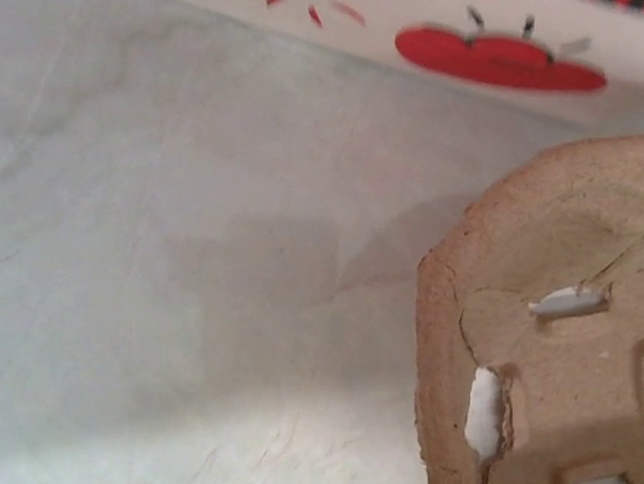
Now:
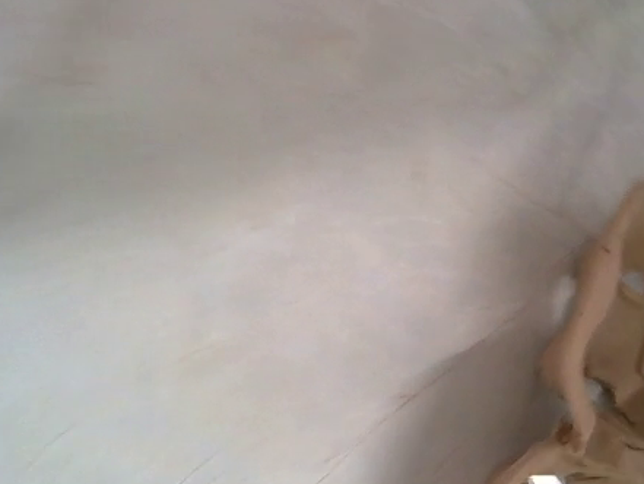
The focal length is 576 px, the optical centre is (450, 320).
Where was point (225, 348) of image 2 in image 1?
out of view
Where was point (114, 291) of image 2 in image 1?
out of view
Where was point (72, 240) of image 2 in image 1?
out of view
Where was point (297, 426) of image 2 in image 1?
out of view
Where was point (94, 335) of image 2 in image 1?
out of view
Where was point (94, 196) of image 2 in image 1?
out of view
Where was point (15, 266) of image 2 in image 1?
out of view
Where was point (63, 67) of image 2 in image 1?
out of view
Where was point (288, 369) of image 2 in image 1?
out of view
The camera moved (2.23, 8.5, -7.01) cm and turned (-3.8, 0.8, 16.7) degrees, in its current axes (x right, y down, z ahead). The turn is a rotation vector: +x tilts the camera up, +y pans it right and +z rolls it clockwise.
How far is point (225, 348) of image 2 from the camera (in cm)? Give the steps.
Match in image 1: out of view, so can't triangulate
Depth by eye: about 19.0 cm
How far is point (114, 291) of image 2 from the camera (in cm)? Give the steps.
Match in image 1: out of view, so can't triangulate
Depth by eye: about 17.7 cm
